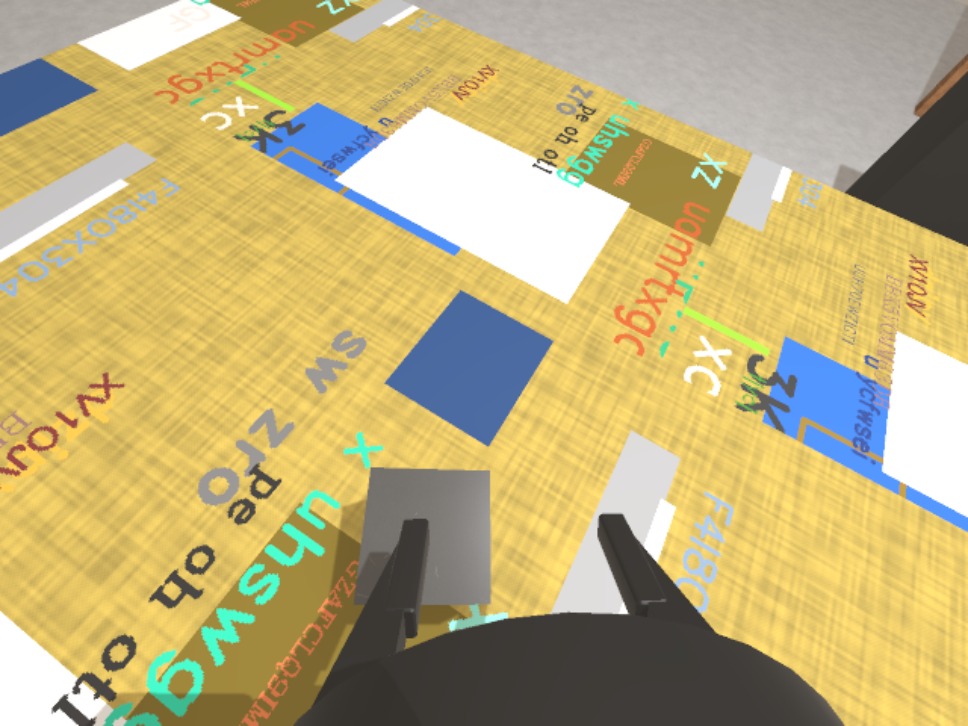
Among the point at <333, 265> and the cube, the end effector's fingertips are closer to the cube.
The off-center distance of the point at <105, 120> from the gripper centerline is 26.6 centimeters left.
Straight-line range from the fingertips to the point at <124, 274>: 26.1 centimeters.
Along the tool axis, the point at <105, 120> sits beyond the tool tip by 24.1 centimeters.
